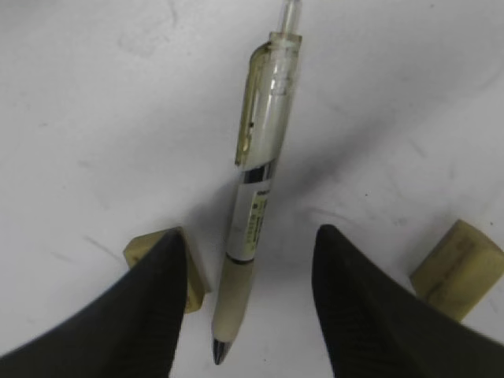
Pushing the yellow eraser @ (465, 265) from its left side in the image, would it travel toward the middle or the edge of the photo? The edge.
If the yellow eraser were pushed directly away from the centre of the photo, which way would it move in the image, left or right? Right.
